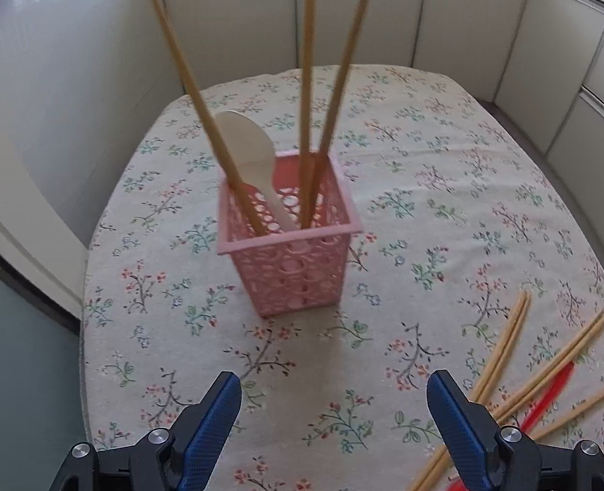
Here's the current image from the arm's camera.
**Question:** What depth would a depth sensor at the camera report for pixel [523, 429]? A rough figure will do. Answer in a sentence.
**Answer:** Pixel [523, 429] is at a depth of 16 cm.

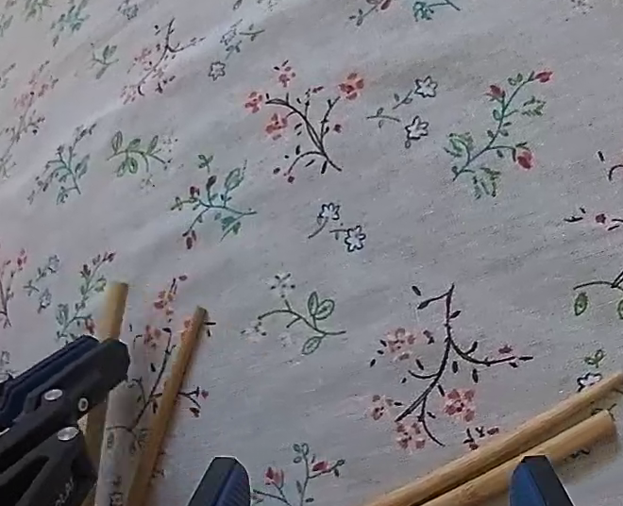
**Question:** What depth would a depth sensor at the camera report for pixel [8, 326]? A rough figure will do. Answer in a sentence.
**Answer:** Pixel [8, 326] is at a depth of 29 cm.

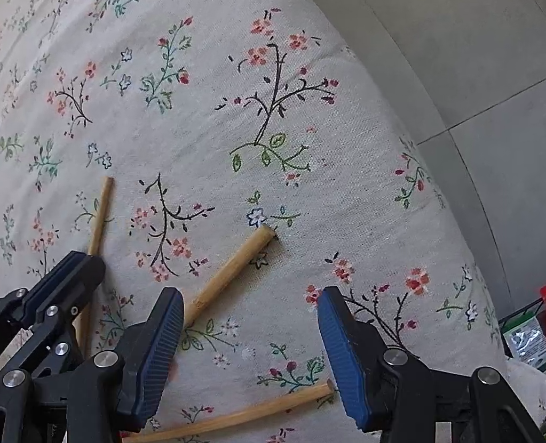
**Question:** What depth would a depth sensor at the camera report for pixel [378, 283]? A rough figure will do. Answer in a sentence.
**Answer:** Pixel [378, 283] is at a depth of 14 cm.

